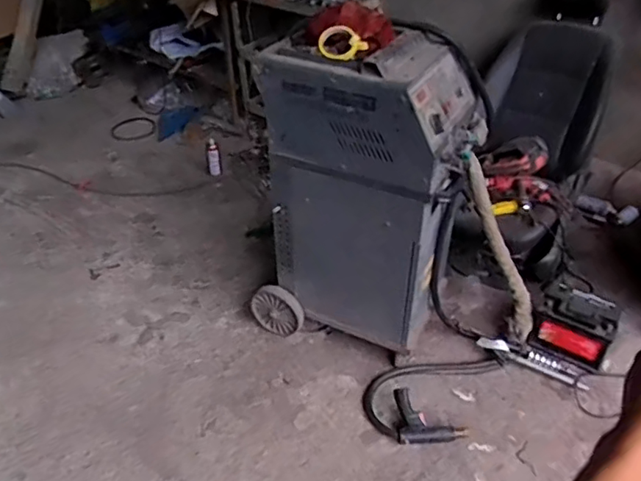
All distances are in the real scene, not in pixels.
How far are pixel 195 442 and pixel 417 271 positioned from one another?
2.755 ft

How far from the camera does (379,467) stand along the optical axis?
1626 millimetres

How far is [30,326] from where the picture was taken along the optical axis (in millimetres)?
2123

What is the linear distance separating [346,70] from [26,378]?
4.854 feet

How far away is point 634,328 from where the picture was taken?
1850 millimetres

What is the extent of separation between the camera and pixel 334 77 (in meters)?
1.375

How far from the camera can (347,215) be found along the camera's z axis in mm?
1630

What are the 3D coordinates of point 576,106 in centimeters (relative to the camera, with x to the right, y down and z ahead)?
(109.5, -57.4, 233.3)

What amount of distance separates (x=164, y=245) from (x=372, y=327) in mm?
1113

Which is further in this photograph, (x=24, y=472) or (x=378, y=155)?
(x=24, y=472)

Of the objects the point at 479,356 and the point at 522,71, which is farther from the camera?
the point at 522,71

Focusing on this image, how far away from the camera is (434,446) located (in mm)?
1664

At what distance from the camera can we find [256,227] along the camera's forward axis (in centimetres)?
260.7

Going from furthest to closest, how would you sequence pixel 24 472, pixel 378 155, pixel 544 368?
pixel 544 368 → pixel 24 472 → pixel 378 155

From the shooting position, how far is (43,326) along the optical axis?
6.969 ft

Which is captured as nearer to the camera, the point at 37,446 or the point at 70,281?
the point at 37,446

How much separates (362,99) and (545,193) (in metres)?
1.129

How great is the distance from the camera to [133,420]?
1.769 metres

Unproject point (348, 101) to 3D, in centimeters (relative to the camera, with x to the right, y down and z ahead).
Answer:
(7.2, -34.7, 139.0)

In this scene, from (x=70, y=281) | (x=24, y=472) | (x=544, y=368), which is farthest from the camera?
(x=70, y=281)

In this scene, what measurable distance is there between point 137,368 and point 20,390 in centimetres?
37.0

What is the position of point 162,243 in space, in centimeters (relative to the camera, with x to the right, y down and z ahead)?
(-70.5, 1.5, 251.2)

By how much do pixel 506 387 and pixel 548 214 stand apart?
0.692 meters
